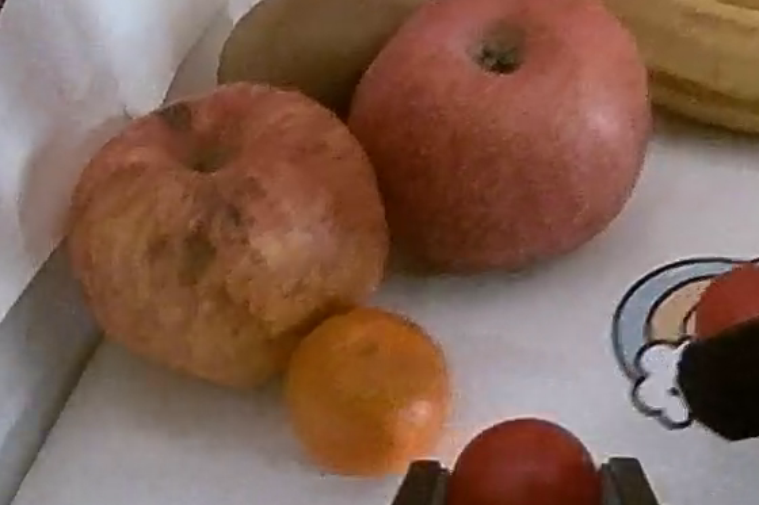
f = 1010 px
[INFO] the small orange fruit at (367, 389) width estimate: 3.2 centimetres
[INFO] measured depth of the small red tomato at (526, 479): 13.9 centimetres
